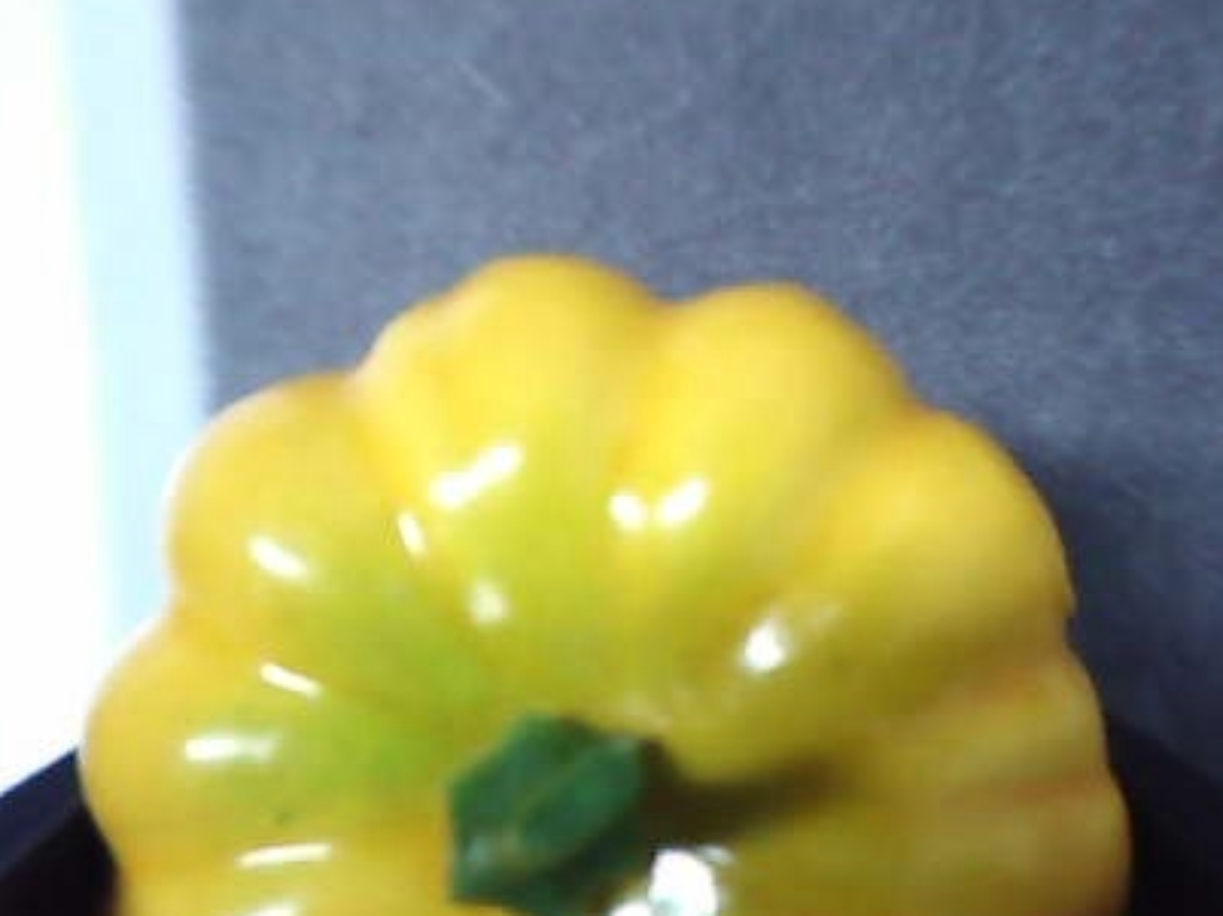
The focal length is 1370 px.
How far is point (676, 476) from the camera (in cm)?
9.2
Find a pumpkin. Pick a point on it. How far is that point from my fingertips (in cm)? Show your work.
Where the fingertips would meet: pixel (609, 748), depth ≈ 12.3 cm
Pumpkin: pixel (606, 698), depth ≈ 9.1 cm
Ahead = object depth - fingertip depth = 9.1 - 12.3 = -3.2 cm
Right of the fingertips ≈ 0.0 cm
Down from the fingertips ≈ -1.1 cm
Total distance = √(ahead² + right² + down²) = √((-3.2)² + 0.0² + (-1.1)²) = 3.4 cm
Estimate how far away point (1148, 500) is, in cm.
17.9
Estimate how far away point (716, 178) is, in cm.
18.8
